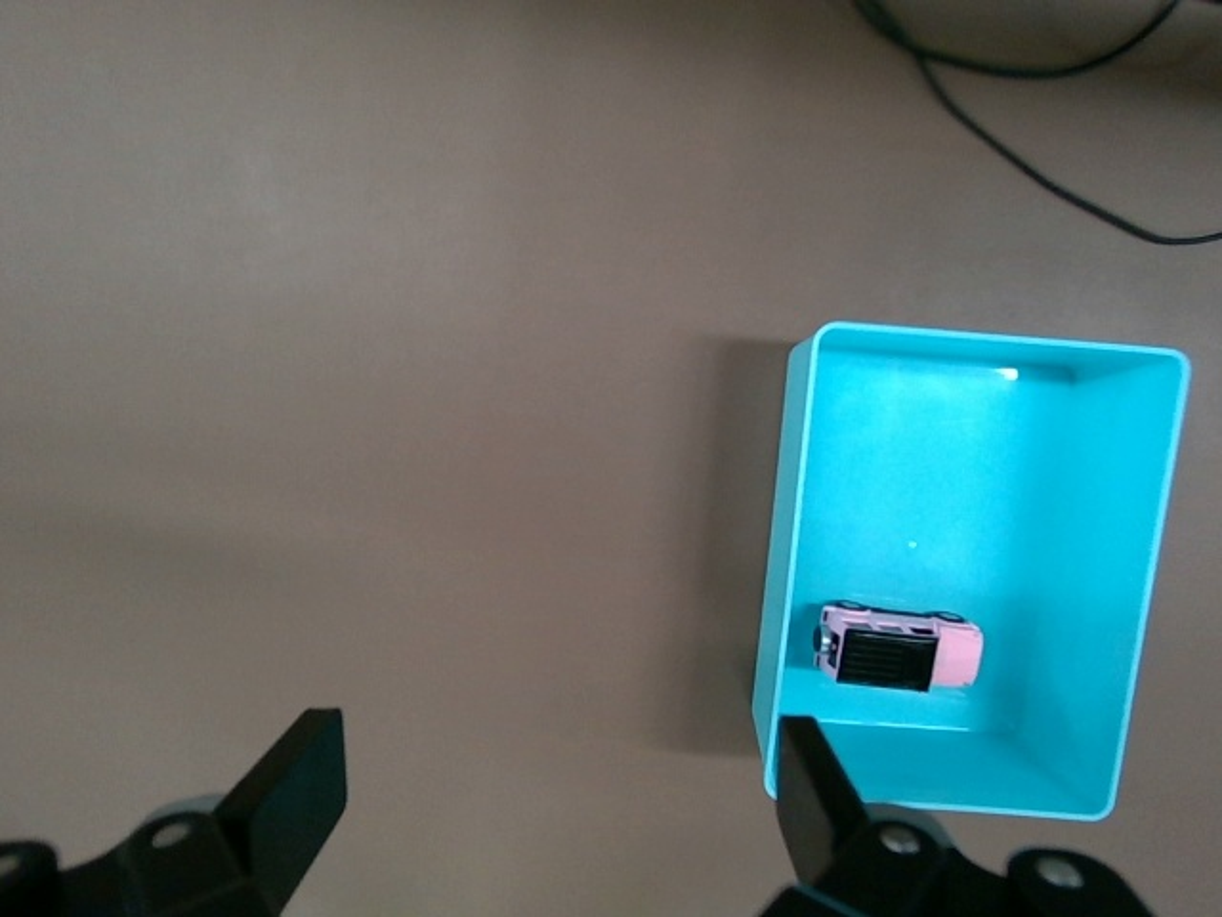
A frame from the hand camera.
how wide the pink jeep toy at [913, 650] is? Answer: 6cm
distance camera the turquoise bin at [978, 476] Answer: 56cm
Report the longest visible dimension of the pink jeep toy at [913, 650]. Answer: 12cm
